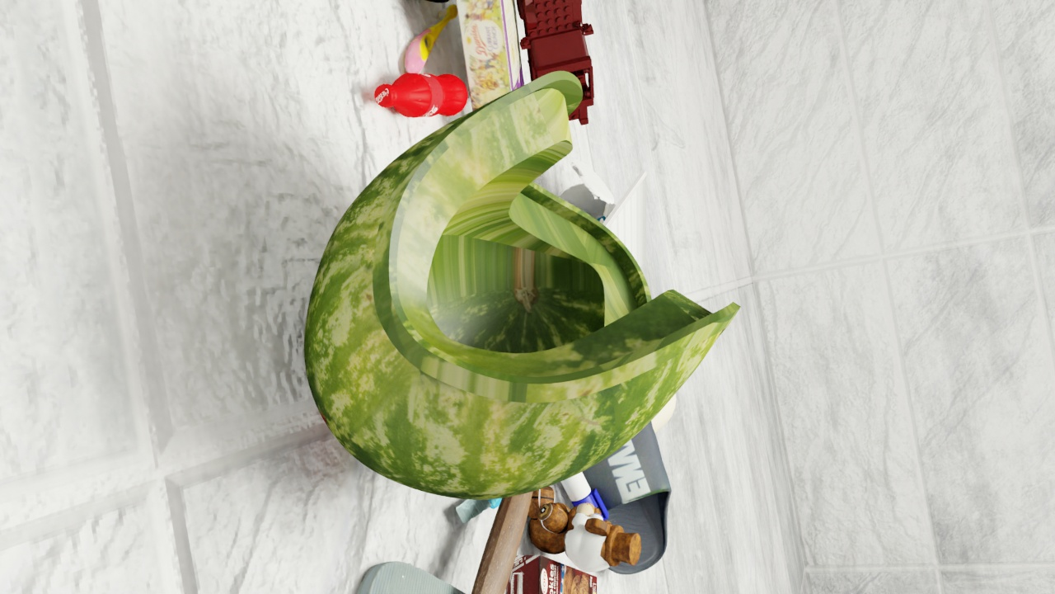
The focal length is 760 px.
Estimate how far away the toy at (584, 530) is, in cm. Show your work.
Edge pixels: (528, 511), (638, 561)
Actual size ≈ 11.3 cm
Size in the image = √((638 − 528)² + (561 − 511)²) = 121 px
Distance from the camera = focal length × actual size ÷ size in the image = 760 × 11.3 ÷ 121 = 71.0 cm
